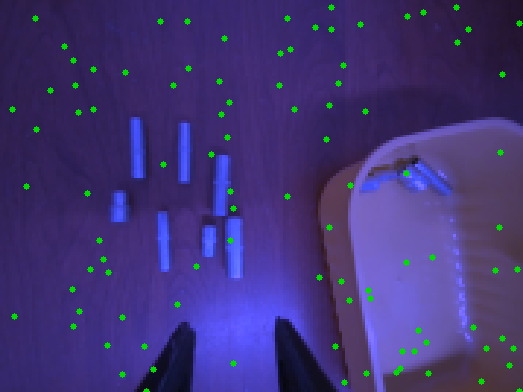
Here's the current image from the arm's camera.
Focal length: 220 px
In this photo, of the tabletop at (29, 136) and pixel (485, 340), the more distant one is pixel (485, 340).
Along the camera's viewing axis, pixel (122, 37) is 175 mm out.
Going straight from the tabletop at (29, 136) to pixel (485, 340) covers 455 mm.
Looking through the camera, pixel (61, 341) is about 164 mm away.
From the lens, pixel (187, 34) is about 188 mm away.
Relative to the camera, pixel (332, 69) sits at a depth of 223 mm.
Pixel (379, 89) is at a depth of 235 mm.
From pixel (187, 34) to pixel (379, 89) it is 190 mm.
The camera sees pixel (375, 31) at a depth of 233 mm.
